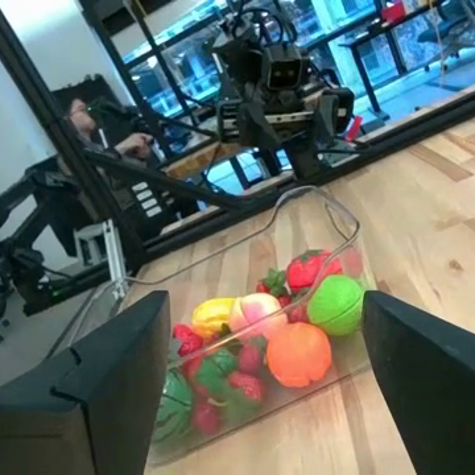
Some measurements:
Does the lime-green fruit at 334,309 lie left or right of the jaws? Answer: right
Which of these is nearer to the robot's fingertips: the yellow pepper or the produce-filled tupperware? Answer: produce-filled tupperware
How far forward is the lime-green fruit at 334,309, measured from the fingertips along where the gripper points, in millimetres? Just the number. Answer: 172
In the hand cam, gripper up or down to aim squarely at the lime-green fruit at 334,309? Answer: down
